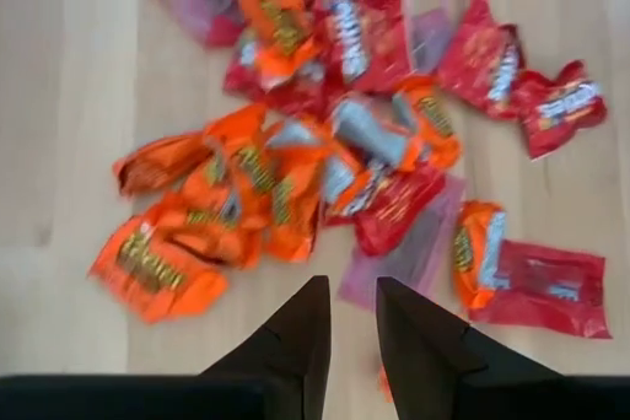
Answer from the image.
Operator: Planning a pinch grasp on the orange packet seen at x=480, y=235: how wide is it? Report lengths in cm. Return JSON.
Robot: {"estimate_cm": 3.1}
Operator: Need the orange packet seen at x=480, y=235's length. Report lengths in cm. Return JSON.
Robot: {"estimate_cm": 7.2}
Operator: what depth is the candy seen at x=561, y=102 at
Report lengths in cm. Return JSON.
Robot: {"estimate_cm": 29.9}
